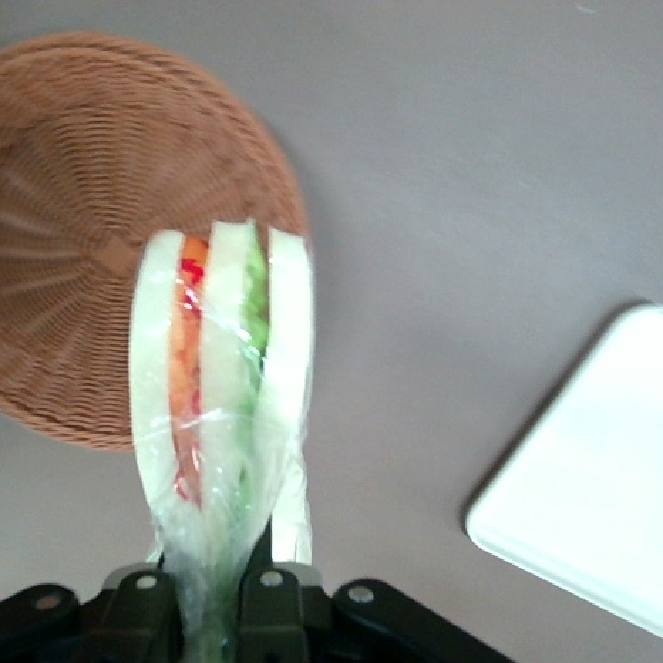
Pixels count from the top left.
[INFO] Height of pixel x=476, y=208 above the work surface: 0 cm
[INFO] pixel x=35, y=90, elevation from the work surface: 3 cm
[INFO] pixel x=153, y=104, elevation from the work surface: 2 cm
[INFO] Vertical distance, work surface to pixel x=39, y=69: 5 cm
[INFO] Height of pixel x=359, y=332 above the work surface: 0 cm
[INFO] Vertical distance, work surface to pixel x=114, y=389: 2 cm
